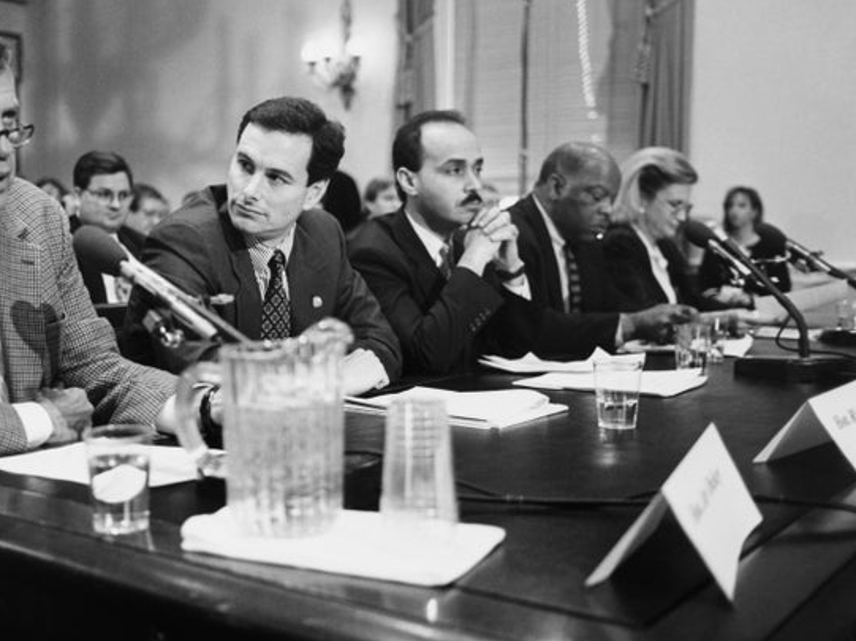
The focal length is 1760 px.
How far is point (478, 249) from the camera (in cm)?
362.6
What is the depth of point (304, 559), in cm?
169.1
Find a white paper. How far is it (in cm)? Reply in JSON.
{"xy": [355, 546], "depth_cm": 172.0}
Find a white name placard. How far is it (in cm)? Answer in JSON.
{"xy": [696, 513], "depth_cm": 164.8}
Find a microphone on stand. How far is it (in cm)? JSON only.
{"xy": [772, 363], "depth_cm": 317.1}
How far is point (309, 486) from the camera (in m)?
1.732
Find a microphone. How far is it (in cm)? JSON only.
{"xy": [151, 284], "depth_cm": 192.0}
